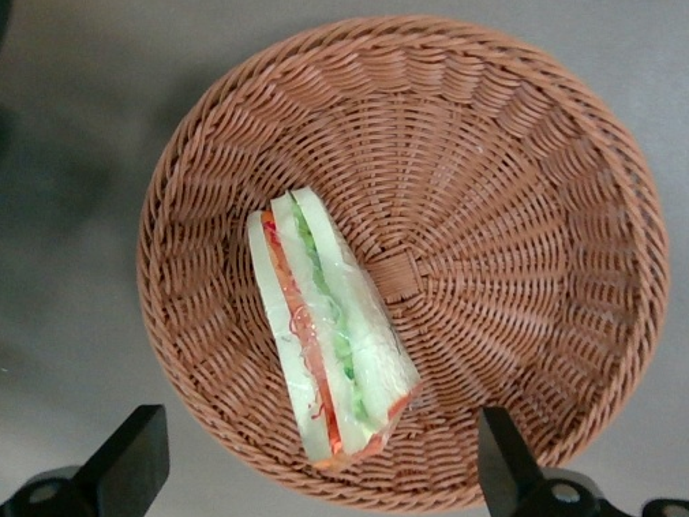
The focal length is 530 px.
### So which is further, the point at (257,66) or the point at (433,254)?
the point at (433,254)

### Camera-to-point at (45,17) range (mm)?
325 millimeters

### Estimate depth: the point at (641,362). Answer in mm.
289 millimeters

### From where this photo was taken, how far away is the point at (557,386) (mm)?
325 millimeters

